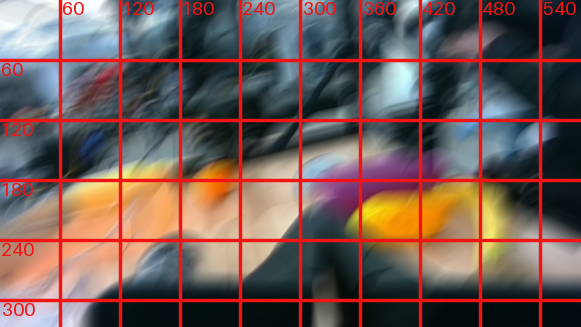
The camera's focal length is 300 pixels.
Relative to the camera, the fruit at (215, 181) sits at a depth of 0.567 metres.
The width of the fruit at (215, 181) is 0.073 metres.
